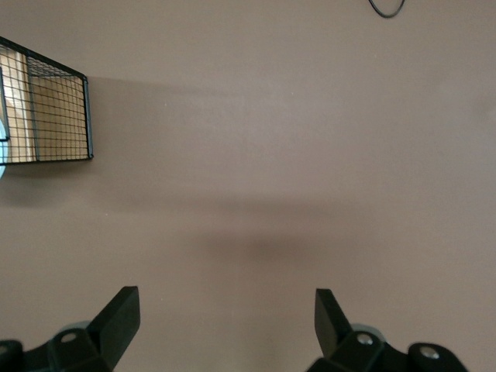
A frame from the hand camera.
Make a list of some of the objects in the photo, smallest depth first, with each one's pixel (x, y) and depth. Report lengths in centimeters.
1. light blue round object: [3, 142]; 37.9 cm
2. black wire basket: [44, 102]; 51.9 cm

